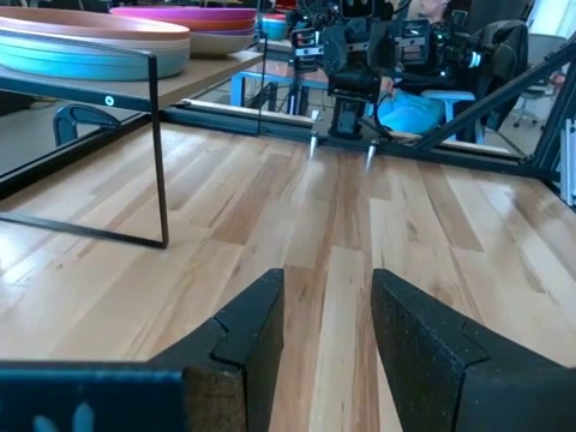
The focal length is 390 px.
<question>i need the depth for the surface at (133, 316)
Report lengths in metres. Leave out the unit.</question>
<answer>0.301</answer>
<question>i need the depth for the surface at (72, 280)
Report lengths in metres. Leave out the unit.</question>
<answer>0.329</answer>
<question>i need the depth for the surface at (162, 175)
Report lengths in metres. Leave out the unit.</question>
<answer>0.350</answer>
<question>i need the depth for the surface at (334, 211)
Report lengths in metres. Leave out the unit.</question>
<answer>0.493</answer>
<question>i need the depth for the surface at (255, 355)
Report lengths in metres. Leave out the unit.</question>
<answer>0.063</answer>
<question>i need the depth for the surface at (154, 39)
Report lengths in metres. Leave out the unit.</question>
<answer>0.349</answer>
